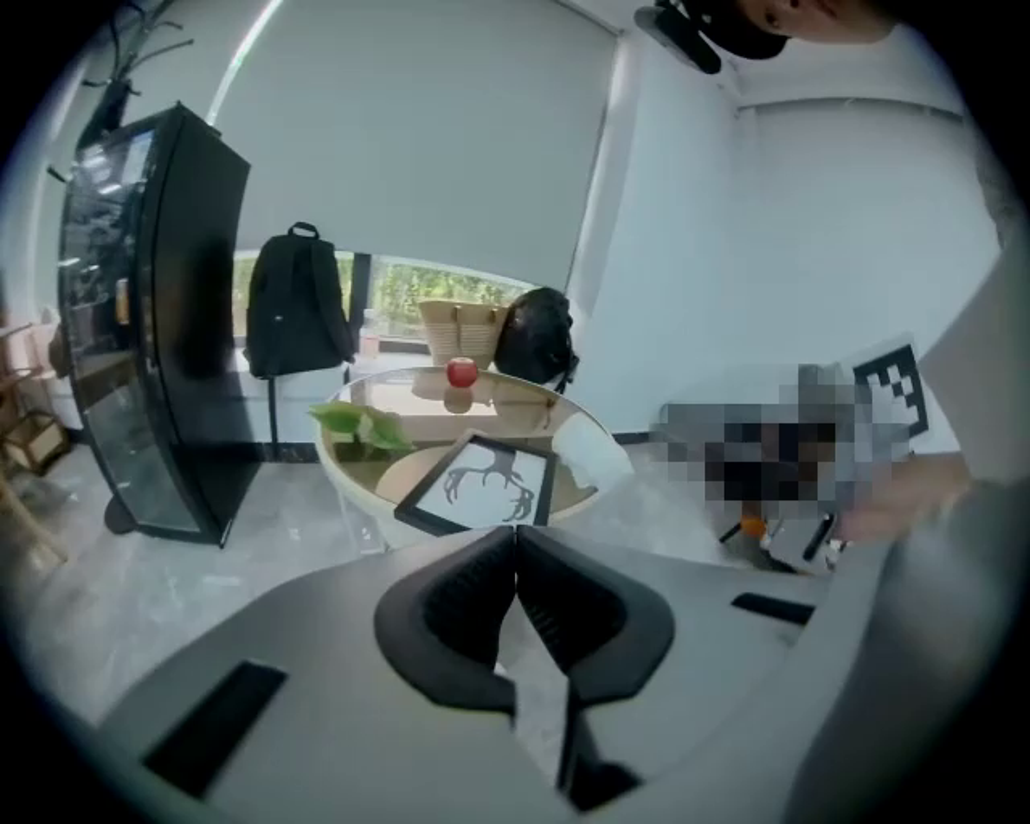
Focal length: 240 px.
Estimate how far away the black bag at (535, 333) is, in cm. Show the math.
Real size ≈ 28.3 cm
Edge pixels: (504, 323), (571, 346)
Size in the image = √((571 − 504)² + (346 − 323)²) = 71 px
Distance from the camera = focal length × real size / size in the image = 240 × 28.3 / 71 = 95.7 cm
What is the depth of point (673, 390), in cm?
149.5
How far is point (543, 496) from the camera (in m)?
0.292
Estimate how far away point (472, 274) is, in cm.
101.0
